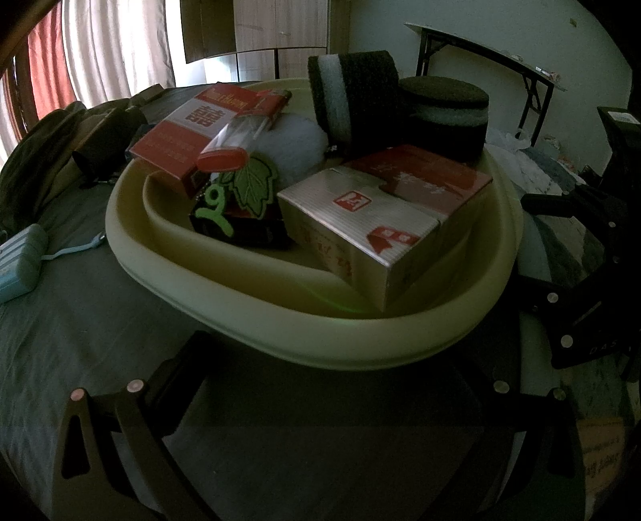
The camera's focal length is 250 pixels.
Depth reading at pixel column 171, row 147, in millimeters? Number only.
107
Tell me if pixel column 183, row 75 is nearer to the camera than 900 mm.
no
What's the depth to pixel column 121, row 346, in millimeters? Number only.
92
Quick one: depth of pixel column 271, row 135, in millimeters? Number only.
93
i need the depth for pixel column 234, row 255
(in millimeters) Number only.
85
